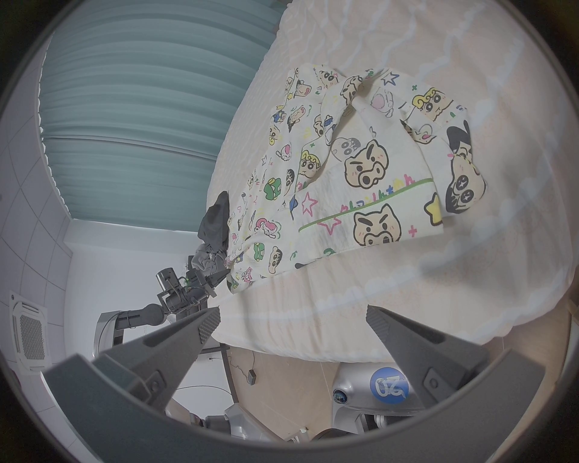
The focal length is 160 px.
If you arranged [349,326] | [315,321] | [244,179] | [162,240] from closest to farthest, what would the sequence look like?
[349,326] < [315,321] < [244,179] < [162,240]

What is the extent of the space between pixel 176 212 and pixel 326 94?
2613mm

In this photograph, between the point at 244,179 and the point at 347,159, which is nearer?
the point at 347,159

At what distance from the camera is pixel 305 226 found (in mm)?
178

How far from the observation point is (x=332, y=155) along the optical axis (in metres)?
0.204

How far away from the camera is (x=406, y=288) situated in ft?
0.387

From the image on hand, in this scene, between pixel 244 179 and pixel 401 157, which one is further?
pixel 244 179

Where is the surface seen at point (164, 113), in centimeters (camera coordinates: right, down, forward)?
(-116.9, -110.5, 98.5)

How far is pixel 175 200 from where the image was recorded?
1918 mm

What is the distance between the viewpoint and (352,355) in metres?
0.157

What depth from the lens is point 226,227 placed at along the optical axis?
618mm

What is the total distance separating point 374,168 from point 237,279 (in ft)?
1.253

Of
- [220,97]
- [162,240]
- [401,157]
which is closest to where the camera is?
[401,157]

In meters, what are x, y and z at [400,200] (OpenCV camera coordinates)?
(0.087, -0.024, 0.105)

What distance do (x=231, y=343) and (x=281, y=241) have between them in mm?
648

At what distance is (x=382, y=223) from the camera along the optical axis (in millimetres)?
125

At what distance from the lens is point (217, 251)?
630 millimetres

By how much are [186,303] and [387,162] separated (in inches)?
20.26

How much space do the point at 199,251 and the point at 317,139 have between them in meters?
1.005

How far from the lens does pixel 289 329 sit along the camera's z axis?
0.813 feet

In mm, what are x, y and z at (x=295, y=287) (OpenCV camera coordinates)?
(10, 90, 245)

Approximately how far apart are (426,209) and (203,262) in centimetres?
108.3

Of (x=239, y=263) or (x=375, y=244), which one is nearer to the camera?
(x=375, y=244)
